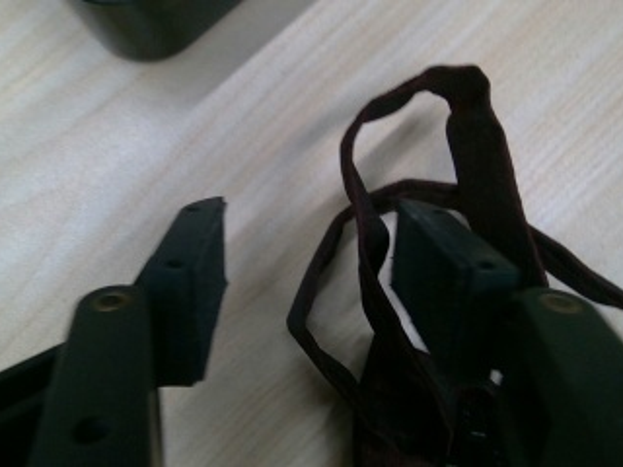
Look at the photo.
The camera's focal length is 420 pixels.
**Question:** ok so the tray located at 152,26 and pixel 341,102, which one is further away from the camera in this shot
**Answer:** Pixel 341,102.

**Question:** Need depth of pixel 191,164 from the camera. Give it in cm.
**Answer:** ~11.8 centimeters.

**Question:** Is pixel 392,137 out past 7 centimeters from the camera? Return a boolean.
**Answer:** True

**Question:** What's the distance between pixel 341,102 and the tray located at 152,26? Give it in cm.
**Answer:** ~5.5 centimeters.

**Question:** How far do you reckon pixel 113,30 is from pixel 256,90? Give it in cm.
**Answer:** ~4.0 centimeters.

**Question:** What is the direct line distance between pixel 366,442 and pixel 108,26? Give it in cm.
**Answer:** ~13.0 centimeters.

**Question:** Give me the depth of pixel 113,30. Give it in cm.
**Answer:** ~10.6 centimeters.

